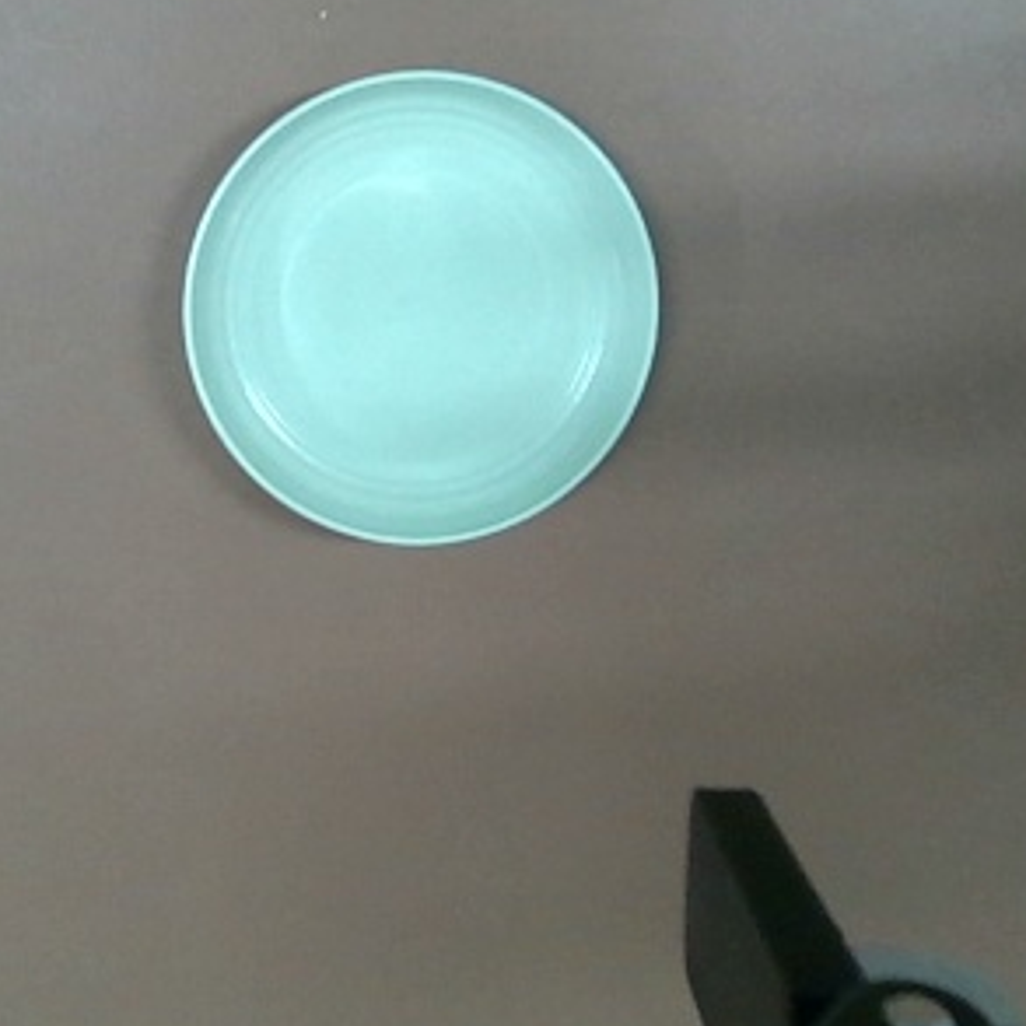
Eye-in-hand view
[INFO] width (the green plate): 18.2 cm
